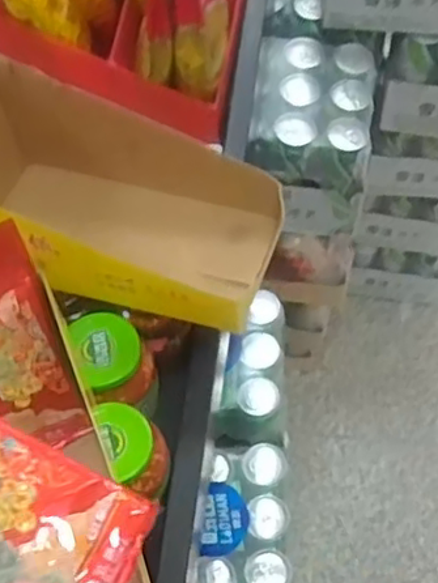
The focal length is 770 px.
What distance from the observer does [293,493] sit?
4.438 ft

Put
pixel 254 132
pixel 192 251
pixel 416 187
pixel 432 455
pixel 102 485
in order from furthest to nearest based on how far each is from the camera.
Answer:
1. pixel 432 455
2. pixel 416 187
3. pixel 254 132
4. pixel 192 251
5. pixel 102 485

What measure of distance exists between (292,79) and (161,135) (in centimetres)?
41.9

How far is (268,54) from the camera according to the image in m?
1.01

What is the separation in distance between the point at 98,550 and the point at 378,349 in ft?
3.91

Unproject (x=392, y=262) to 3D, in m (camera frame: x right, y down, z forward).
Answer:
(0.333, -0.055, 1.468)

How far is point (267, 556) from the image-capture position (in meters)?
0.87

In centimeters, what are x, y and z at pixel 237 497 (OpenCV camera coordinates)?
(2.2, 24.6, 89.9)

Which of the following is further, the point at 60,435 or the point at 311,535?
the point at 311,535

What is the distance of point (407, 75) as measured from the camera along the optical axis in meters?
1.07

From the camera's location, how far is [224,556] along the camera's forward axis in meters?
0.87

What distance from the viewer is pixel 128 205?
0.68 m

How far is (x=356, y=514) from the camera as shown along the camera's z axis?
135.1cm

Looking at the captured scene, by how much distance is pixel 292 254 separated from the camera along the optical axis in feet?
3.66

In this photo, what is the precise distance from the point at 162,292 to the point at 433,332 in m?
1.05

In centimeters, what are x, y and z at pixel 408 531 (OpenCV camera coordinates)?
(34.2, 43.3, 133.7)

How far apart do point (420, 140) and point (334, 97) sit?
0.25 m

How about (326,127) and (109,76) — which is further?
(326,127)

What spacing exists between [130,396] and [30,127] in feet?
0.77

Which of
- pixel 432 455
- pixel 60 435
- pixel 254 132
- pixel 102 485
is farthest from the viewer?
pixel 432 455

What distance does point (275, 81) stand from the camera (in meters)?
0.99

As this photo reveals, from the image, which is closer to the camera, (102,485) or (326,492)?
(102,485)

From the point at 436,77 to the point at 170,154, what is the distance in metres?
0.56
